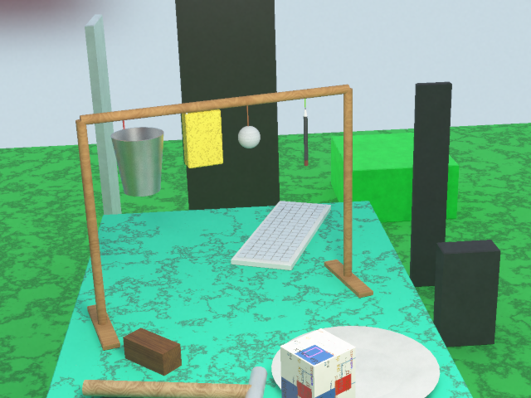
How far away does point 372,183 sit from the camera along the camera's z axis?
4251mm

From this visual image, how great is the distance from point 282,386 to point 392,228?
322.7 cm

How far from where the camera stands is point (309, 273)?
5.658ft

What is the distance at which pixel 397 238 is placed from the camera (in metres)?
4.134

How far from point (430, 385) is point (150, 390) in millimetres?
427

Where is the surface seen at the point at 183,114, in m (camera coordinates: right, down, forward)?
(-0.141, -0.147, 1.467)

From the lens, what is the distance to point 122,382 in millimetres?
1315

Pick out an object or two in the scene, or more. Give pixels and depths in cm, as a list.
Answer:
- sponge (202, 138): 148.2 cm
- keyboard (282, 235): 186.9 cm

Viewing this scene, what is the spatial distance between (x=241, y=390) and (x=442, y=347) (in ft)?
1.207

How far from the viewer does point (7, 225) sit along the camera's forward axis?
4451 mm

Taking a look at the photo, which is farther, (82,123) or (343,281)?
(343,281)

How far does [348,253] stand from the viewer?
1.657m

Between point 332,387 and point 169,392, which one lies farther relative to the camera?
point 169,392

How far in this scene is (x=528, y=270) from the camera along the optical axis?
3.748 m

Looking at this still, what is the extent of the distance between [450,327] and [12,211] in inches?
102.26

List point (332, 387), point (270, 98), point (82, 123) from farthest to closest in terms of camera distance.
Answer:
point (270, 98), point (82, 123), point (332, 387)

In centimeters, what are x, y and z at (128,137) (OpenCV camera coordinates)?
(-23.1, -10.4, 143.2)

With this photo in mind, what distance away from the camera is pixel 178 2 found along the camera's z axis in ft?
10.268
